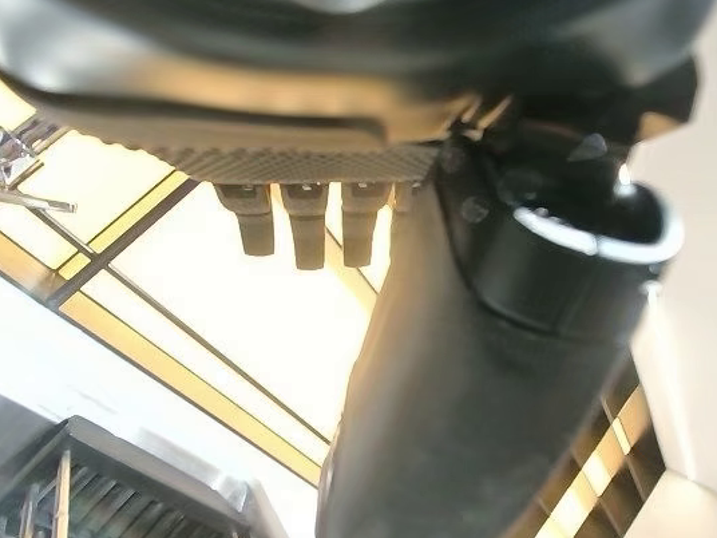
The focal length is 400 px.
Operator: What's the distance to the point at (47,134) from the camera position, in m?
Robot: 0.350
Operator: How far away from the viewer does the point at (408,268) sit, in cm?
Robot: 6.2
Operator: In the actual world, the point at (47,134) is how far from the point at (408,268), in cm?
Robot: 41.1
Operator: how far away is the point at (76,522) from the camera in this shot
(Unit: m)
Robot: 0.327
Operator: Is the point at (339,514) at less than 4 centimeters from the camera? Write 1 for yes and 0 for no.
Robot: 0
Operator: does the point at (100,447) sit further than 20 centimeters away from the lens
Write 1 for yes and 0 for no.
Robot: 1
